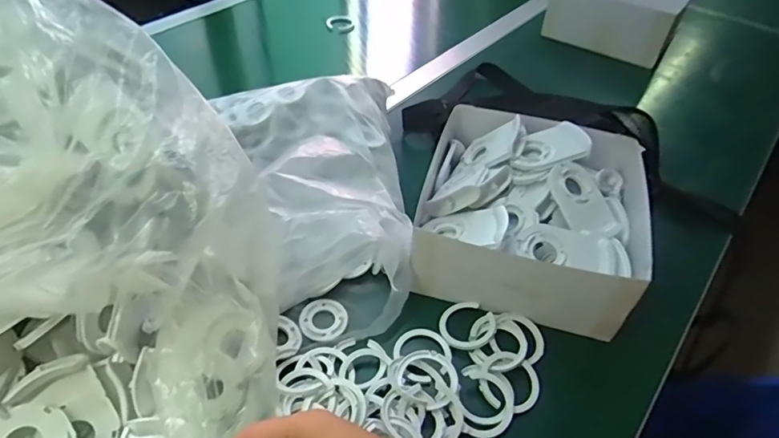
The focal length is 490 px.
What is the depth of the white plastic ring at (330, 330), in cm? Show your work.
Edges: (298, 320), (348, 320)
True span ≈ 4.6 cm
Span in the image = 348 - 298 = 50 px
Distance = focal length * true span / span in the image = 490 * 4.6 / 50 = 45.1 cm
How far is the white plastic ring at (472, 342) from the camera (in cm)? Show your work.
Edges: (438, 324), (495, 324)
True span ≈ 5.3 cm
Span in the image = 495 - 438 = 57 px
Distance = focal length * true span / span in the image = 490 * 5.3 / 57 = 45.6 cm
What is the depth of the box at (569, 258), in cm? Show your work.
Edges: (420, 193), (652, 251)
True span ≈ 24.1 cm
Span in the image = sqrt((652 - 420)^2 + (251 - 193)^2) = 239 px
Distance = focal length * true span / span in the image = 490 * 24.1 / 239 = 49.4 cm
